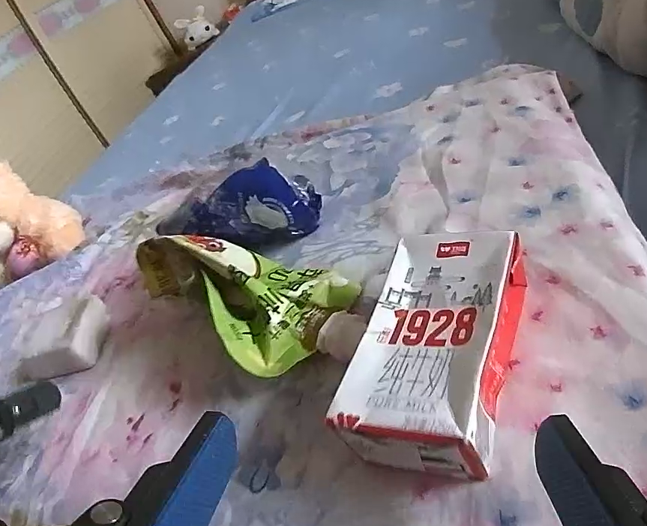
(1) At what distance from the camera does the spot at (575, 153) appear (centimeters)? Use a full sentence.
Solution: From the viewpoint of this photo, the spot at (575, 153) is 22.4 centimeters away.
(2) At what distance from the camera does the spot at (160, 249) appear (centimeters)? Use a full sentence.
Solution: From the viewpoint of this photo, the spot at (160, 249) is 22.6 centimeters away.
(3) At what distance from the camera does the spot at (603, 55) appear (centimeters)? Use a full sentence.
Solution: From the viewpoint of this photo, the spot at (603, 55) is 42.3 centimeters away.
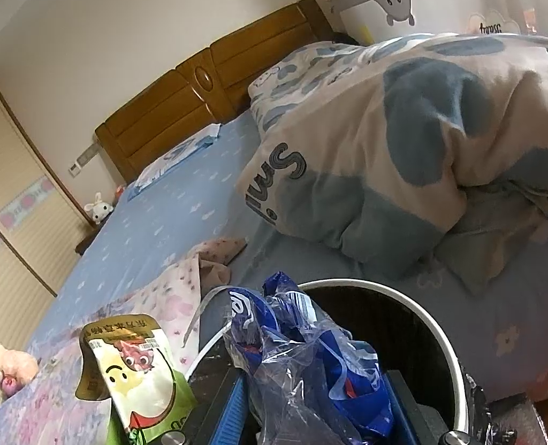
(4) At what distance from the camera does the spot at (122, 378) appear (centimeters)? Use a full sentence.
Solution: From the viewpoint of this photo, the spot at (122, 378) is 14.3 centimeters away.
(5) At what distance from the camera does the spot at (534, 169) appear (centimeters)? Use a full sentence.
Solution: From the viewpoint of this photo, the spot at (534, 169) is 23.5 centimeters away.
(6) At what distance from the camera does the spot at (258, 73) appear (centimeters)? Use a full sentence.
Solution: From the viewpoint of this photo, the spot at (258, 73) is 203.5 centimeters away.
